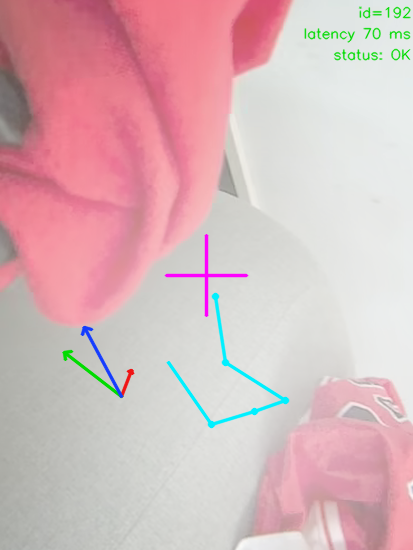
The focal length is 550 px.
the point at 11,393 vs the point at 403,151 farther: the point at 403,151
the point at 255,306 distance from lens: 449 millimetres
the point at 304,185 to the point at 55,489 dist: 511 millimetres
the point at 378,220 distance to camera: 715 millimetres
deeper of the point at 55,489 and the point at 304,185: the point at 304,185
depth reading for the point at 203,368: 421 millimetres
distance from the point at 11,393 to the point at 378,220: 495 millimetres
